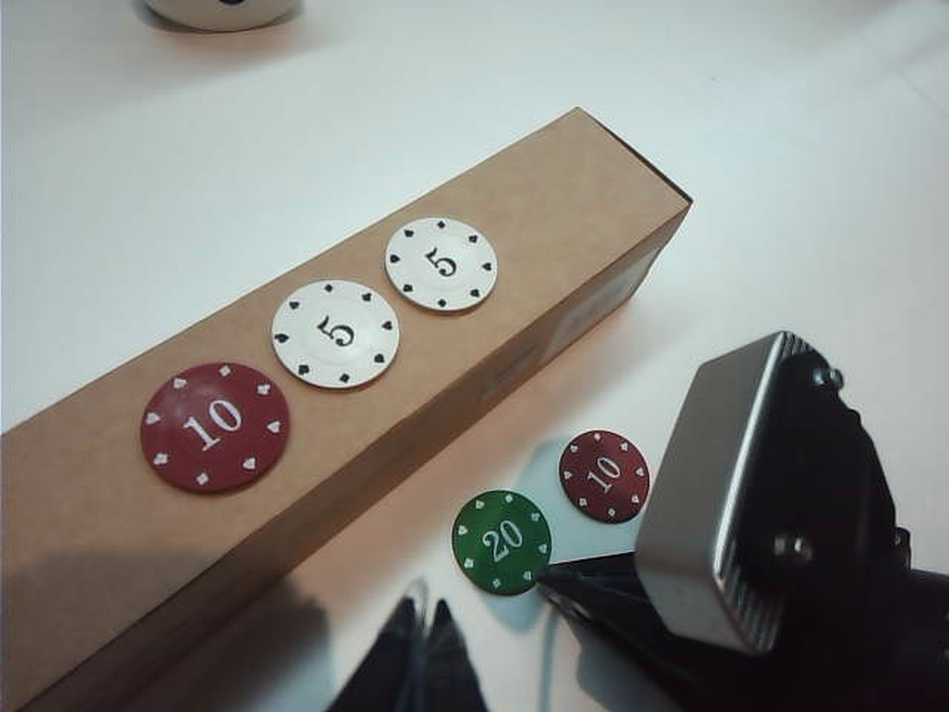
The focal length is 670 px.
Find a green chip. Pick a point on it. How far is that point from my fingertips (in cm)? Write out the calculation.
Where the fingertips would meet: pixel (421, 627), depth ≈ 9.5 cm
Green chip: pixel (503, 542), depth ≈ 25.8 cm
Ahead = object depth - fingertip depth = 25.8 - 9.5 = 16.3 cm
Right of the fingertips ≈ 1.5 cm
Down from the fingertips ≈ 3.3 cm
Straight-line distance = √(ahead² + right² + down²) = √(16.3² + 1.5² + 3.3²) = 16.7 cm
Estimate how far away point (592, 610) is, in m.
0.225
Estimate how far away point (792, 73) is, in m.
0.437
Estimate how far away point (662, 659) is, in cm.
19.7
